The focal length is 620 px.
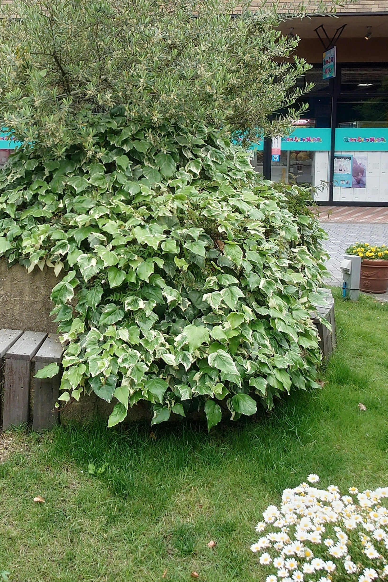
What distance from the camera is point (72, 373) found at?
3065 millimetres

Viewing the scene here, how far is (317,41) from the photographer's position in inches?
535

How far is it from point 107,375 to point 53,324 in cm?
85

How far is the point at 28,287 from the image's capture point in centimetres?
369

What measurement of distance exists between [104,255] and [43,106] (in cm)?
102

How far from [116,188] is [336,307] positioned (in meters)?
3.03

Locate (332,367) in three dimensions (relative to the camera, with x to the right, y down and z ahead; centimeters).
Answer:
(86, 46, 433)

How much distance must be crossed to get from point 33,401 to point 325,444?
5.00ft

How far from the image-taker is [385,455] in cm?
349

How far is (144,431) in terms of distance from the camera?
3.38 meters

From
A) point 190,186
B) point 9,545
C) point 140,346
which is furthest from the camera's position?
point 190,186

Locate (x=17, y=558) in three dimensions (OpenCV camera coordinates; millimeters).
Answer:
(-708, 1035, 2582)

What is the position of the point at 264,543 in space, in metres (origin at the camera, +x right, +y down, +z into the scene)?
(0.18, 0.68, 1.92)

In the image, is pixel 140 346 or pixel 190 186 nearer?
pixel 140 346

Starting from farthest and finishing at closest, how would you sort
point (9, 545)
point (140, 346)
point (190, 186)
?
point (190, 186) → point (140, 346) → point (9, 545)

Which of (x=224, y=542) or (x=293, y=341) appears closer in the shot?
(x=224, y=542)

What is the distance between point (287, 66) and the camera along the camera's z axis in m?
5.17

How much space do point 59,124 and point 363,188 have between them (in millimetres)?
11972

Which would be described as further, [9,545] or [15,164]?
[15,164]

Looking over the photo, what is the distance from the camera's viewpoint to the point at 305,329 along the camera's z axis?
367 centimetres

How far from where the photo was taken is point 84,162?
381cm

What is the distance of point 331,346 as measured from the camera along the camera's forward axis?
4530mm

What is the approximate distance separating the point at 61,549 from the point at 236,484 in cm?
87
